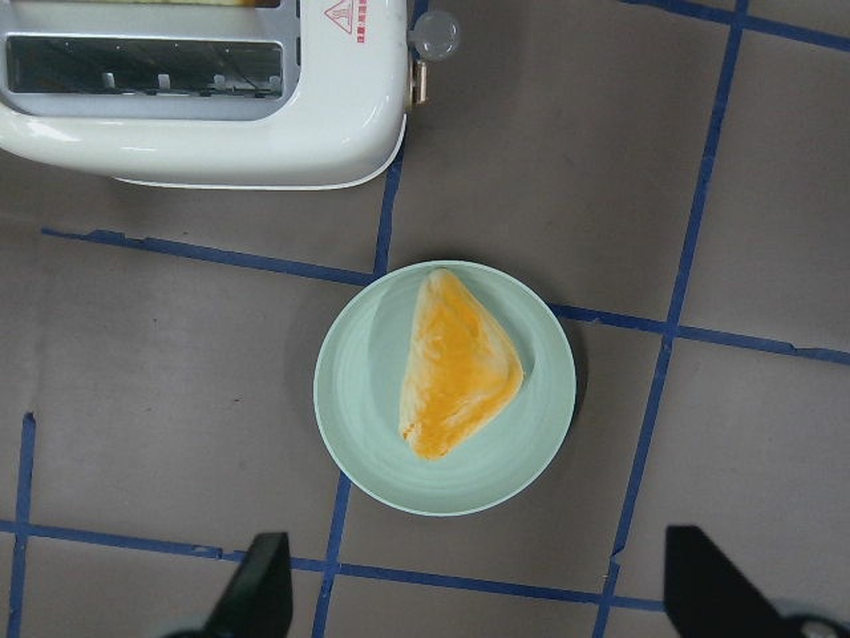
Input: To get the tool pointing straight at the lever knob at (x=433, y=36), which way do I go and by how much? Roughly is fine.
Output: Shift it 10 millimeters to the left and 185 millimeters up.
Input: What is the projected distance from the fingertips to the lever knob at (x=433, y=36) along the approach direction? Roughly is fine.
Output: 164 millimeters from the fingertips.
